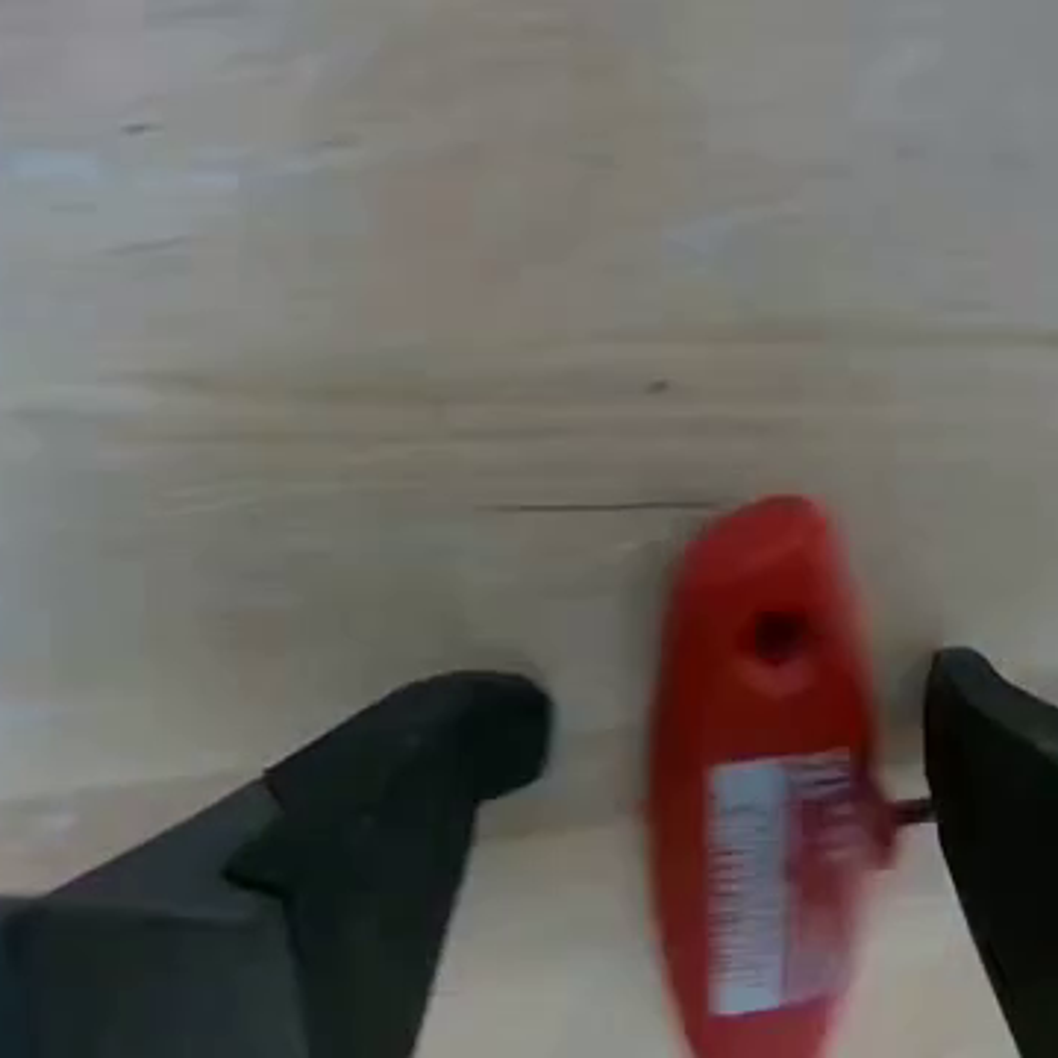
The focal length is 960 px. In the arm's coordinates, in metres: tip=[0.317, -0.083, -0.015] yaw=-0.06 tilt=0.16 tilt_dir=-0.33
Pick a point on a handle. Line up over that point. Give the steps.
Handle: pixel (762, 771)
Going straight down, the gripper lands at: (708, 703)
Gap right in the image ≈ 0.003 m
Gap up in the image ≈ -0.001 m
Image right, in the arm's axes = (cos(yaw), sin(yaw)) = (cos(-0.06), sin(-0.06)) = (0.998, -0.060)
Image up, in the arm's axes = (-sin(yaw), cos(yaw)) = (0.060, 0.998)
Move = gap right × image right + gap up × image up = 0.003 × (0.998, -0.060) + (-0.001) × (0.060, 0.998) = (0.003, -0.001) m
New position = tip + move = (0.317, -0.083) + (0.003, -0.001) = (0.320, -0.084) m
Length of the move = √(0.003² + (-0.001)²) = 0.003 m
Lined up already (within 0.02 m)? 0.003 < 0.02, so yes
